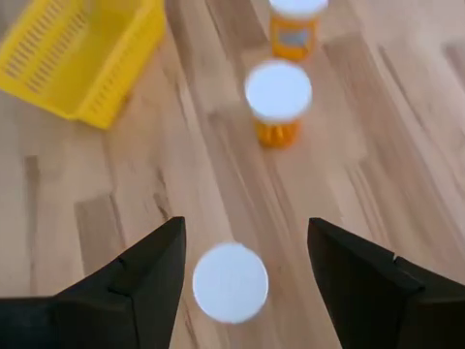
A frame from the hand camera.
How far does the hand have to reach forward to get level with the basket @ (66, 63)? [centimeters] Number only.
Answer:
25.5
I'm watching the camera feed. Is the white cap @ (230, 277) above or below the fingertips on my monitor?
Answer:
Below
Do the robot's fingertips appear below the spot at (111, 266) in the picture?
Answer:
Nope
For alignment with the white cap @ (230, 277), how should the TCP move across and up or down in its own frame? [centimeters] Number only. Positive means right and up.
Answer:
[-0.6, -6.4]
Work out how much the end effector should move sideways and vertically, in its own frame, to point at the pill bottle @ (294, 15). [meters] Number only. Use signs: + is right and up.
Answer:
[0.043, 0.084]
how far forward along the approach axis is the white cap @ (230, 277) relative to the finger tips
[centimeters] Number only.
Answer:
5.5
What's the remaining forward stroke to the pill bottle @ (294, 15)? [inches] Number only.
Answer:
6.4
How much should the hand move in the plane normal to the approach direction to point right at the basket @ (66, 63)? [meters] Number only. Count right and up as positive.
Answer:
[-0.176, 0.050]
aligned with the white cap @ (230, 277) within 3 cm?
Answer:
Nope
